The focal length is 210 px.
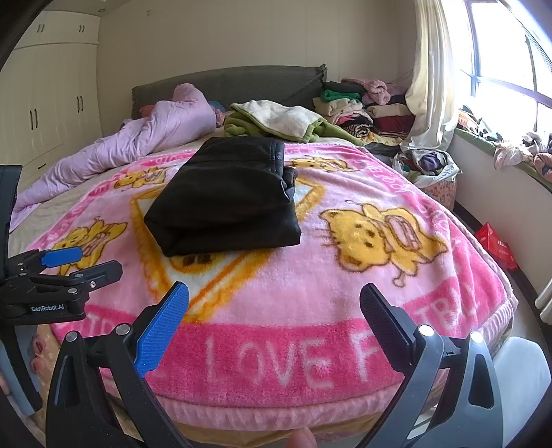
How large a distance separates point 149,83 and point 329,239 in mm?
2786

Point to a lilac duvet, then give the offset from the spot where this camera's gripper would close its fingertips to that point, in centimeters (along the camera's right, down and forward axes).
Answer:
[145, 145], offset (-67.6, -45.5, 76.8)

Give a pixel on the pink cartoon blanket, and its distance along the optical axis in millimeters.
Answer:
(345,276), 256 millimeters

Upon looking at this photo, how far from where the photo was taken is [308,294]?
0.779 feet

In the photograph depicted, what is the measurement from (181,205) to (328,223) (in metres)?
0.232

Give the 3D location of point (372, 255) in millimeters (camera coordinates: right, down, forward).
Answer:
(144, 44, 285)

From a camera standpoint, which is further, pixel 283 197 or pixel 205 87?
pixel 205 87

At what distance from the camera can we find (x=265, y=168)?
0.335 meters

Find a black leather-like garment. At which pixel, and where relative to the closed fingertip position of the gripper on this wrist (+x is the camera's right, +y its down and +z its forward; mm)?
(227, 200), offset (-60, -68, 132)

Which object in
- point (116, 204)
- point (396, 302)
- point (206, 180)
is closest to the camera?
point (396, 302)

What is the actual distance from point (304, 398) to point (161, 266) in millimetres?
246

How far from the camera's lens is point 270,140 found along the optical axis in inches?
16.39

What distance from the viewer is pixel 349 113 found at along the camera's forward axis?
1.508 metres

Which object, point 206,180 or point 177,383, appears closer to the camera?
point 177,383

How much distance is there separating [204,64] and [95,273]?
2.550 m

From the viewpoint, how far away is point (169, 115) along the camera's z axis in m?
0.956

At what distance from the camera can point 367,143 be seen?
1.531m

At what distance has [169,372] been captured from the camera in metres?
0.154

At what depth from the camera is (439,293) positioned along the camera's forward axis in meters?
0.214

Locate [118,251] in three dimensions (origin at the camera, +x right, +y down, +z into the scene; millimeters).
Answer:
(-267, 44, 290)
